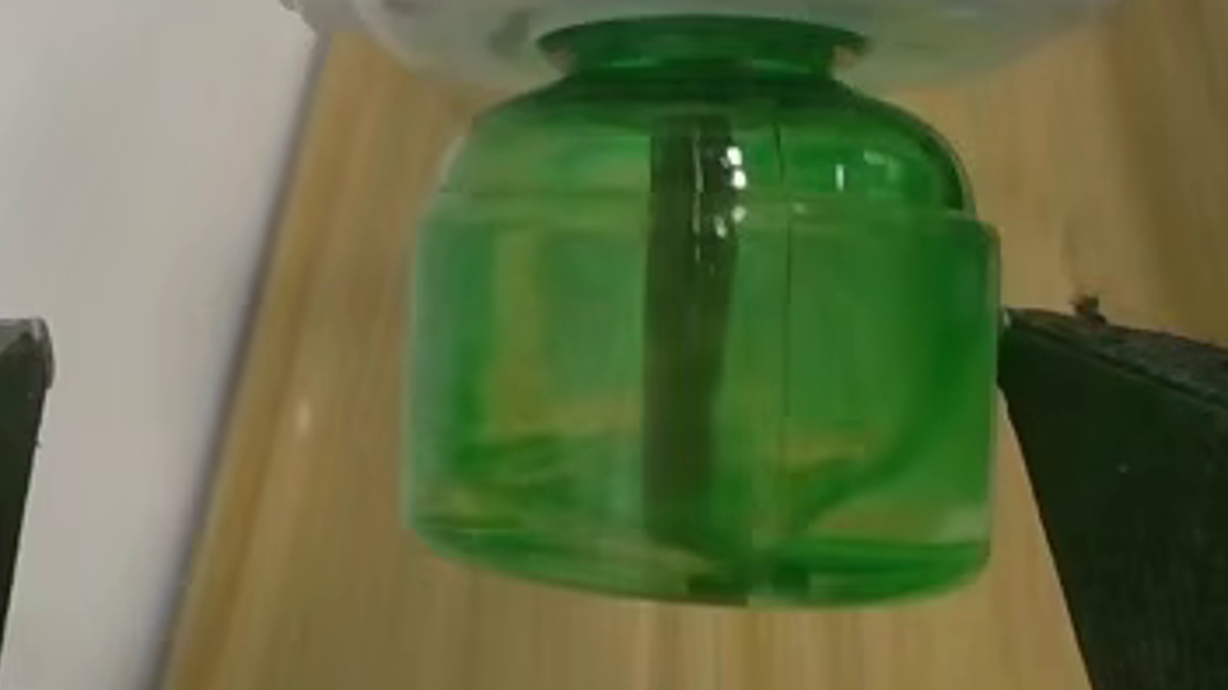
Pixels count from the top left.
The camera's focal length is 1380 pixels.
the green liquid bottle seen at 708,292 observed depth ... 8.2 centimeters
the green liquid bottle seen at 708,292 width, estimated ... 3.8 centimeters
